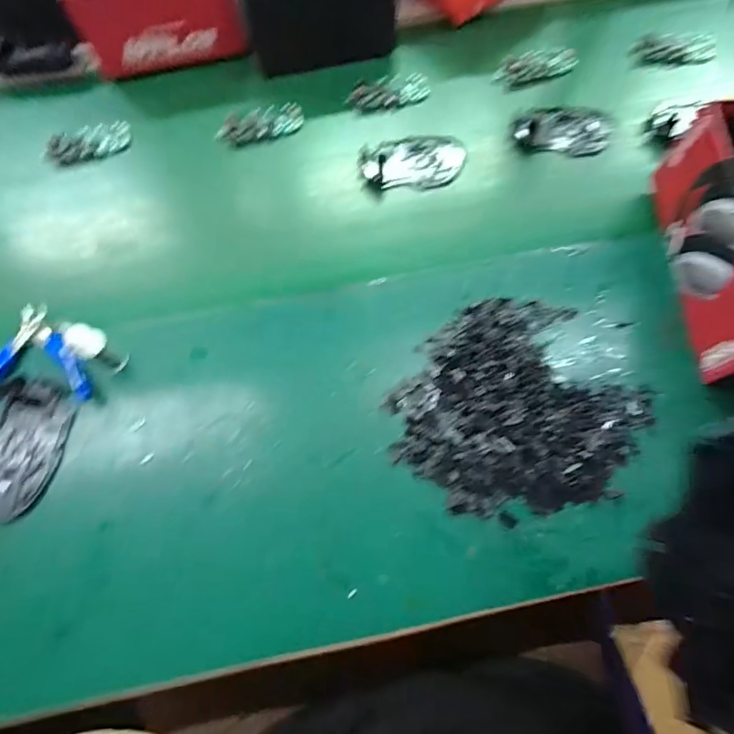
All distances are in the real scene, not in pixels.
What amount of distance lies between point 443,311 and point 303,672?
37.2 centimetres

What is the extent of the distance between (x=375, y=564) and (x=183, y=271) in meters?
0.333

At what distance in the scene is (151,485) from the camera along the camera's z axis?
1.169 feet

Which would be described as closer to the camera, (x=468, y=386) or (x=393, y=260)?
(x=468, y=386)

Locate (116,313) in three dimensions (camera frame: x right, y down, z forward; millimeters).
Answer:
(-242, -51, 408)

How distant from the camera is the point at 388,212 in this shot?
467 millimetres

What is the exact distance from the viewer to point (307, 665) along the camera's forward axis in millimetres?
408

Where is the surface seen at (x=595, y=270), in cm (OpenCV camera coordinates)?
(22.7, -9.5, 41.9)

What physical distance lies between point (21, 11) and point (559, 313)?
2.451 ft

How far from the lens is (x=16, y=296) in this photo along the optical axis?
0.423m

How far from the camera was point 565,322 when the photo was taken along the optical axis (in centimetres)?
39.9

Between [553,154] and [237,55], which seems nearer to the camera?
[553,154]

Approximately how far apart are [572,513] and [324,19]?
0.678m

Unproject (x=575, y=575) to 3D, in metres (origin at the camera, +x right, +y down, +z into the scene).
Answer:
(0.159, 0.159, 0.322)

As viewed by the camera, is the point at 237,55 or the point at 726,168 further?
the point at 237,55

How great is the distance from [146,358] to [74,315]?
0.295 feet

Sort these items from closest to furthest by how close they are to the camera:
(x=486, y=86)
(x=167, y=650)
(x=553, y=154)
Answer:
(x=167, y=650) → (x=553, y=154) → (x=486, y=86)

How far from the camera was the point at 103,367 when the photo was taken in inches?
15.14

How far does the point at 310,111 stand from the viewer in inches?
20.46

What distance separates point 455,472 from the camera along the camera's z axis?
347mm

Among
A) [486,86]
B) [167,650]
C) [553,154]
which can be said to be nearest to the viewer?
[167,650]

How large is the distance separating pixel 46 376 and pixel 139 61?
0.429m

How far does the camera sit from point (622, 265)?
42.2 cm
